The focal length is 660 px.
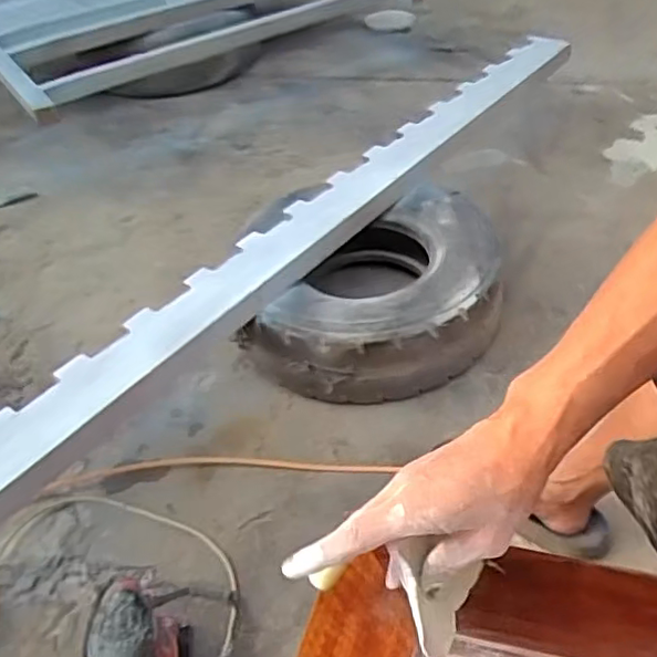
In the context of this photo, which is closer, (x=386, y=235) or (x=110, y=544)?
(x=110, y=544)

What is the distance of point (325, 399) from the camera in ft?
3.664

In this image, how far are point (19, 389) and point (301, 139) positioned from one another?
0.987 m

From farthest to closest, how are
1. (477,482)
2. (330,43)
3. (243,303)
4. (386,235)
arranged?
1. (330,43)
2. (386,235)
3. (243,303)
4. (477,482)

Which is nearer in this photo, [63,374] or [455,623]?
[455,623]

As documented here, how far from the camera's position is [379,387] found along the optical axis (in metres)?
1.090

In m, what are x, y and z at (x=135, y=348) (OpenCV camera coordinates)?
(-0.283, 0.031, 0.999)

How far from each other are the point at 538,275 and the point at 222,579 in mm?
811

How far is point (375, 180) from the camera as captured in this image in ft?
4.171

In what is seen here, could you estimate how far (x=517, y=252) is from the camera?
1343mm

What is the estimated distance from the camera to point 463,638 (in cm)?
43.9

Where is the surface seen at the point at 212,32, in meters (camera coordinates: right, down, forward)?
(-0.314, -0.813, 1.855)

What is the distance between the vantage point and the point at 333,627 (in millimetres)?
453

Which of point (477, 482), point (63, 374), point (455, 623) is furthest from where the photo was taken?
point (63, 374)

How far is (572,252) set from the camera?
1338mm

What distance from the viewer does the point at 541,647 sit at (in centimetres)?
42.8

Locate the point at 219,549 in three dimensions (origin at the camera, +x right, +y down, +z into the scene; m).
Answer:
(-0.156, 0.320, 0.966)

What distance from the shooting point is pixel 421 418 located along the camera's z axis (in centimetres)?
109.7

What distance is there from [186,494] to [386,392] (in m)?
0.357

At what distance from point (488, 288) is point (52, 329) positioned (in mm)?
837

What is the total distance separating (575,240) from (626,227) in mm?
126

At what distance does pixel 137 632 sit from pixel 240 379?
0.513m

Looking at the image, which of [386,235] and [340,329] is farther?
[386,235]
